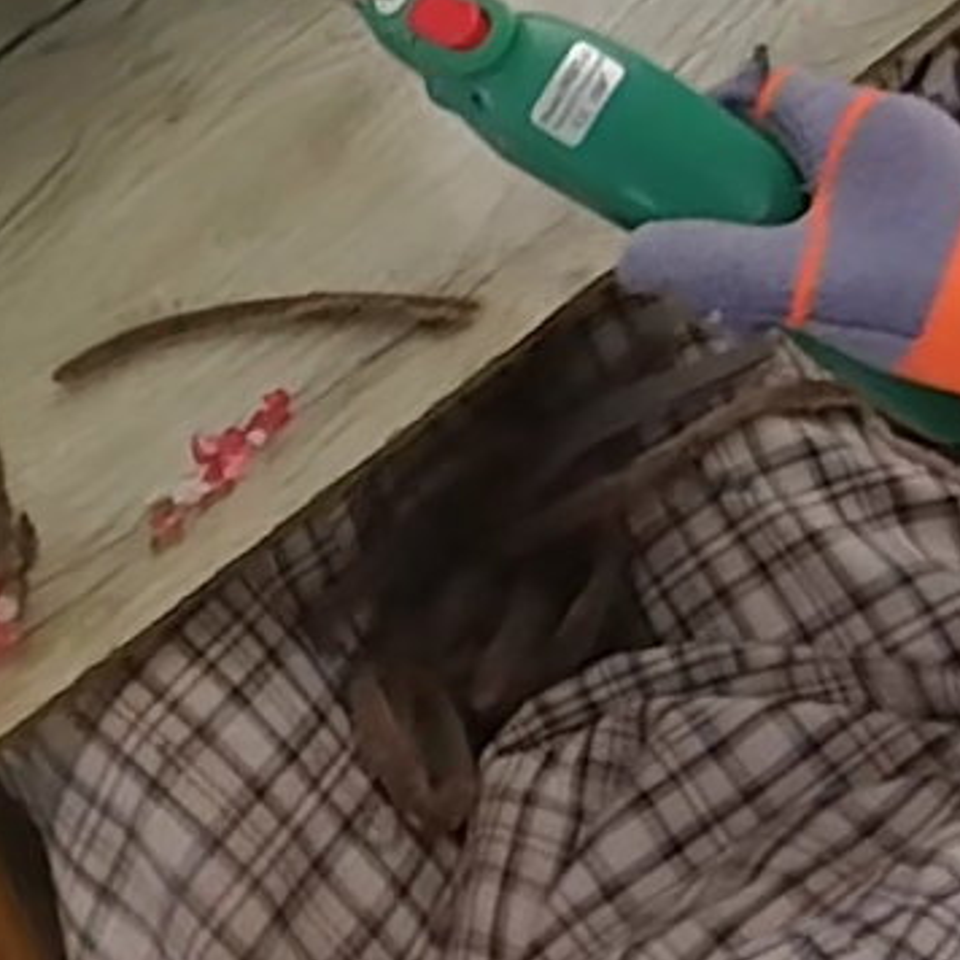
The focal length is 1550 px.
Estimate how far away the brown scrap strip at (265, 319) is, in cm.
53.5
